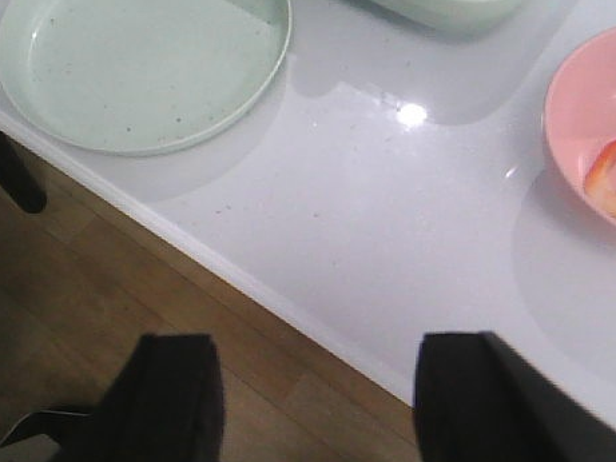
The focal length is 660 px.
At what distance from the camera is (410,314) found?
34.7cm

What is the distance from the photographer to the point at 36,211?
1.255m

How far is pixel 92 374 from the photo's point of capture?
1132 millimetres

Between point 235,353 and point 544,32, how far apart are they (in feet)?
2.719

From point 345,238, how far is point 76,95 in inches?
7.57

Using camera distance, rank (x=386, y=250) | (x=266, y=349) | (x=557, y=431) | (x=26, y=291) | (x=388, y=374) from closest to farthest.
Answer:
1. (x=557, y=431)
2. (x=388, y=374)
3. (x=386, y=250)
4. (x=266, y=349)
5. (x=26, y=291)

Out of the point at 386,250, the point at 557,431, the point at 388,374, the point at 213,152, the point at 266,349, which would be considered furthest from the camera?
the point at 266,349

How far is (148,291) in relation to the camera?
3.876 ft

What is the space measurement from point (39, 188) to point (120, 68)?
898mm

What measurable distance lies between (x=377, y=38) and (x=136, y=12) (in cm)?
16.1

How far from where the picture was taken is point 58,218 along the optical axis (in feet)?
4.118

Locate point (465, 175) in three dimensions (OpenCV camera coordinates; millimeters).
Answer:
(91, -32, 378)

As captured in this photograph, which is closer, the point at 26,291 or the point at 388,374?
the point at 388,374

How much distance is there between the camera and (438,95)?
400mm

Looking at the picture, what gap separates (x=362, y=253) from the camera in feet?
1.188

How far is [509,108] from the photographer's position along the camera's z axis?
394mm

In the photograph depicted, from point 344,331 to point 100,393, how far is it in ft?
2.900

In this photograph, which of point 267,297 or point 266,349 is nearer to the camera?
point 267,297

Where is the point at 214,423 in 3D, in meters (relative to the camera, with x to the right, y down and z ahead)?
(-0.015, 0.030, 0.105)

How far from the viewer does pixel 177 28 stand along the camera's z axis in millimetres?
426

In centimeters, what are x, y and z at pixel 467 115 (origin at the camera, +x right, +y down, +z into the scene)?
(9.5, -6.9, 39.4)

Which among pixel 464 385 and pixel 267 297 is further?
pixel 267 297

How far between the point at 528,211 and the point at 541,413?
29.7cm
